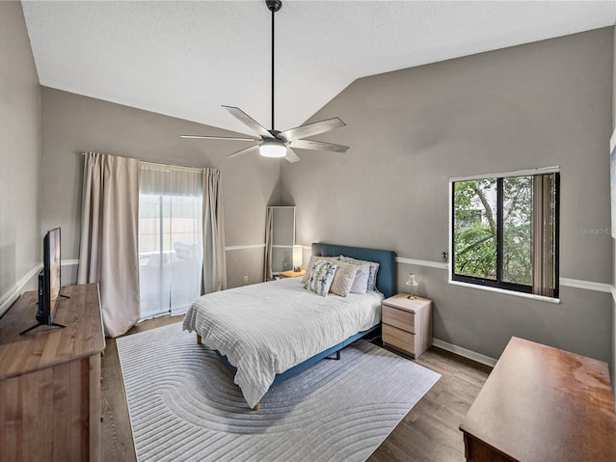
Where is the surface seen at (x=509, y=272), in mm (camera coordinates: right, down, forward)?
(2234, 459, 2878)

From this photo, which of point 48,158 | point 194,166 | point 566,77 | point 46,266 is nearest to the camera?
point 46,266

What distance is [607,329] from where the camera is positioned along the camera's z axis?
2134 mm

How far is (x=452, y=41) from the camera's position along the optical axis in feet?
8.38

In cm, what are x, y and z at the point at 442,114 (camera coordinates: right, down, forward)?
(157, -135, 301)

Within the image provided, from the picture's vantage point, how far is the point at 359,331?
2.98 meters

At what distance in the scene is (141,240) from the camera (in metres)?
3.78

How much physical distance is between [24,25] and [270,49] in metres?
2.16

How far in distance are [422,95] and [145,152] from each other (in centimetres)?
388

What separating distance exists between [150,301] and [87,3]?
3486 mm

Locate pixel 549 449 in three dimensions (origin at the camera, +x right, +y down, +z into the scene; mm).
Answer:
(1012, 916, 1086)

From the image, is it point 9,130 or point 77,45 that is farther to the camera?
point 77,45

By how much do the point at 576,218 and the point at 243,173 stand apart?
4511mm

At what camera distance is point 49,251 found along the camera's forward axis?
1.47 metres

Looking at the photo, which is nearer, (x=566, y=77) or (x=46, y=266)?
(x=46, y=266)

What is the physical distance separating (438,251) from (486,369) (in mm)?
1299

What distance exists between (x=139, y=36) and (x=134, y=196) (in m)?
1.96

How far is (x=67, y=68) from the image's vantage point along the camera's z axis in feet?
9.41

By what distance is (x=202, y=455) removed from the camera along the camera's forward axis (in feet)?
5.61

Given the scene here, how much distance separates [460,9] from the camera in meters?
2.13

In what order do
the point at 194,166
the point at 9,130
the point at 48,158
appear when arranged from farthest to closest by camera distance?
the point at 194,166
the point at 48,158
the point at 9,130

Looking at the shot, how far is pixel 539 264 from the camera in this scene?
2573 millimetres

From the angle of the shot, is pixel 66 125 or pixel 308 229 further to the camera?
pixel 308 229
